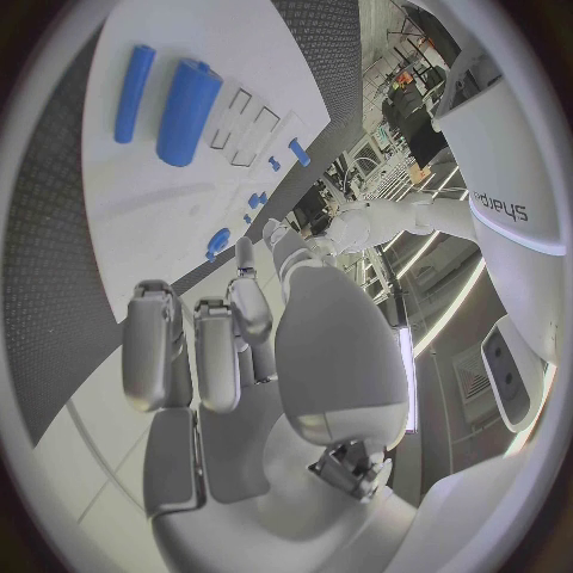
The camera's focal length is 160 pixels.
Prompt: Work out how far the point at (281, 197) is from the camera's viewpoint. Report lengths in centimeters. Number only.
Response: 48.7

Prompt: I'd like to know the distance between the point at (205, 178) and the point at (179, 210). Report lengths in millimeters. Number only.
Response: 48

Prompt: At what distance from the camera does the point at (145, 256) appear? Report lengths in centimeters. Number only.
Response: 17.0

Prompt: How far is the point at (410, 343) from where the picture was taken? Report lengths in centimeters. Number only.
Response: 52.0

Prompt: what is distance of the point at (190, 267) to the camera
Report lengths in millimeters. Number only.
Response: 333

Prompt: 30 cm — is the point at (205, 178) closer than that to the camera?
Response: yep

